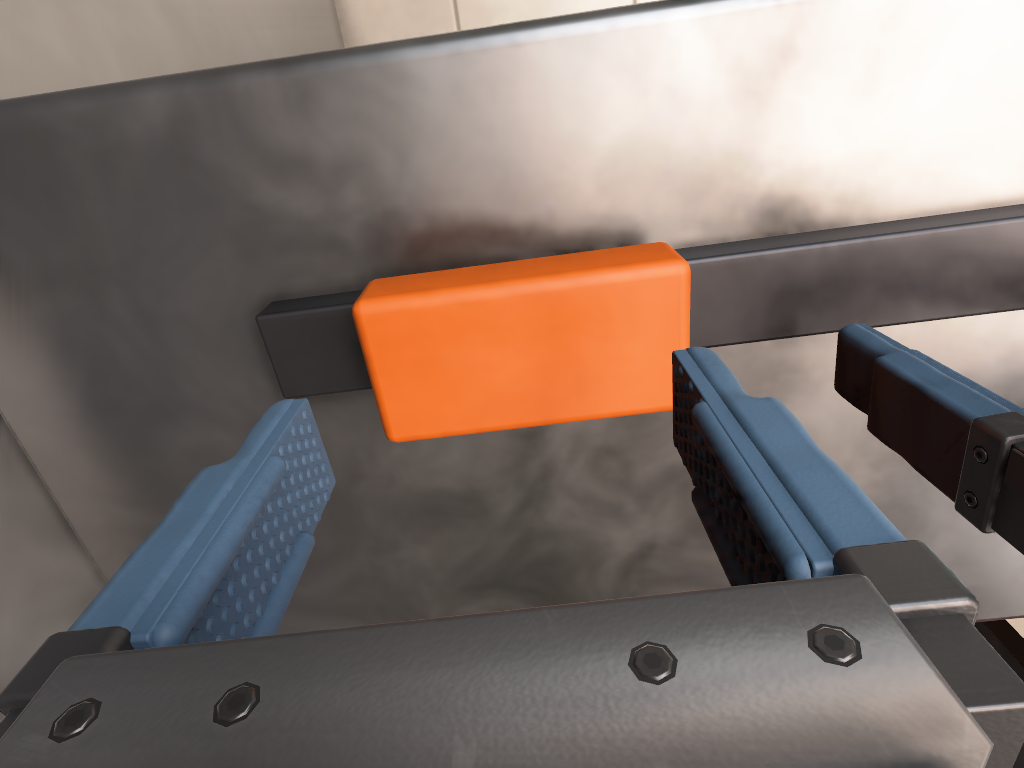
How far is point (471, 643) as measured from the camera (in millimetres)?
62

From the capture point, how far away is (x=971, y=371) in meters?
0.268

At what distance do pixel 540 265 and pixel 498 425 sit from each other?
62mm

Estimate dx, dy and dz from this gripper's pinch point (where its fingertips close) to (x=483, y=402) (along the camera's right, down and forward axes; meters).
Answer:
(-0.006, -0.003, 0.061)

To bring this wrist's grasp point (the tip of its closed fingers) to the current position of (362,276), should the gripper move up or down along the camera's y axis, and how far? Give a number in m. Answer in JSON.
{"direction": "up", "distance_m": 0.056}

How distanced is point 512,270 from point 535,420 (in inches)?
2.25

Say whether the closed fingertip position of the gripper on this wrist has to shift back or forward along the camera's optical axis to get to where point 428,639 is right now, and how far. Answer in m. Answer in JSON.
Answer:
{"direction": "back", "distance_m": 0.090}

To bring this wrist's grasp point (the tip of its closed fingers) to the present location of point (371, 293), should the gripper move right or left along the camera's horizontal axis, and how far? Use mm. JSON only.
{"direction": "left", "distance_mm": 46}

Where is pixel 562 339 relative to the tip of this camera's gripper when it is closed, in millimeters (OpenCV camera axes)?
(23, -25, 49)

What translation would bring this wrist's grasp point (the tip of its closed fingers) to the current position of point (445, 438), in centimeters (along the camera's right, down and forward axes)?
(-2.8, 1.7, 12.8)

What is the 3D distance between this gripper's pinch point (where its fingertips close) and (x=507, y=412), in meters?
0.063

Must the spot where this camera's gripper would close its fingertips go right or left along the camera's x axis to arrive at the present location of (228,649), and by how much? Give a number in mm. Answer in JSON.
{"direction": "left", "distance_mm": 28}

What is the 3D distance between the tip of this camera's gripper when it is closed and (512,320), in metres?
0.056

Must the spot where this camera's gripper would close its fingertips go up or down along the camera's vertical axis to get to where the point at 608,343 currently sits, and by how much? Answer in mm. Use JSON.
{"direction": "up", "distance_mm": 24}

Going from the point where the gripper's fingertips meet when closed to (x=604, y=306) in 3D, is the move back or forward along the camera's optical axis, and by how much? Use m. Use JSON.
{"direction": "forward", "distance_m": 0.044}

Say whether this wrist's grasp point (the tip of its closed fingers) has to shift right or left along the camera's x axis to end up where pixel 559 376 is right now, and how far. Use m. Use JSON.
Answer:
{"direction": "right", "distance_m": 0.022}

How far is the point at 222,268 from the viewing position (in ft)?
0.791

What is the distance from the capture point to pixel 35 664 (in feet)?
0.257

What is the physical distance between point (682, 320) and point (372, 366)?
0.369 feet

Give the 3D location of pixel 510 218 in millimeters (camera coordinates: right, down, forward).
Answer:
(-1, -68, 233)
